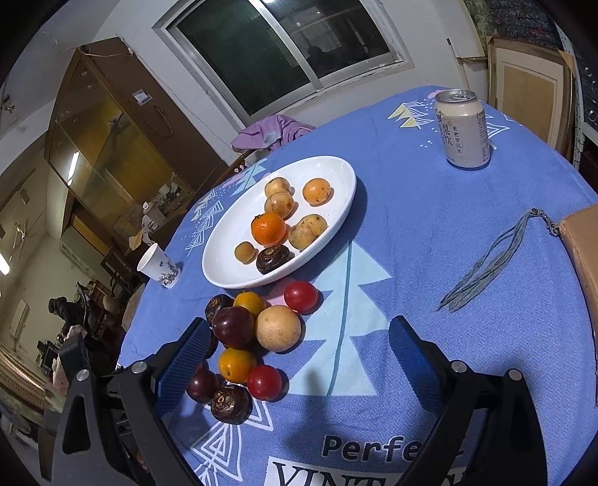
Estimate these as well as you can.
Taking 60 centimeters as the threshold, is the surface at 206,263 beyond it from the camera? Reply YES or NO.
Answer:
NO
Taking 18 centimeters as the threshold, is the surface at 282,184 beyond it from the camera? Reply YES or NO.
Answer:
YES
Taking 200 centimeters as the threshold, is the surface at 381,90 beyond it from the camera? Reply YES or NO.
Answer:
NO
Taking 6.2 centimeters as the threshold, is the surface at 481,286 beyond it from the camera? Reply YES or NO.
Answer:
YES
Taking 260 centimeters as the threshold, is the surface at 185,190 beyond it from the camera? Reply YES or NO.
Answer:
NO
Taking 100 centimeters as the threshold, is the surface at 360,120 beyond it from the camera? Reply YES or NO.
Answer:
NO
